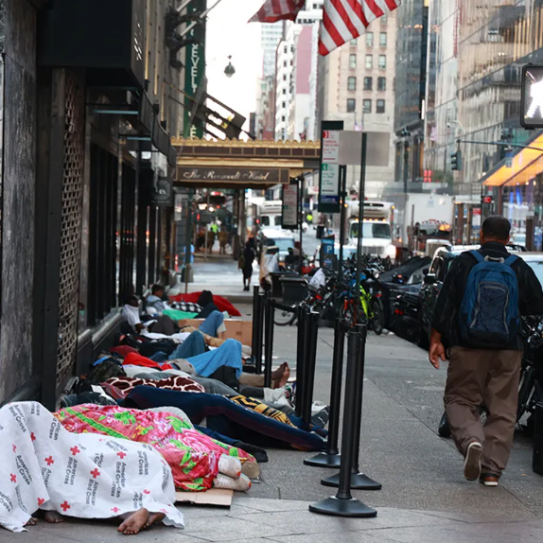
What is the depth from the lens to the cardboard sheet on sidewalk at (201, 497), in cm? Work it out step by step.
Opposite edges: (175, 494), (232, 499)
Physical size parallel to the image plane: about 33.7 cm
Apparent size = sqrt((232 - 175)^2 + (499 - 494)^2) = 57 px
Focal length: about 1240 px
Depth = focal length * physical size / apparent size = 1240 * 33.7 / 57 = 733.1 cm
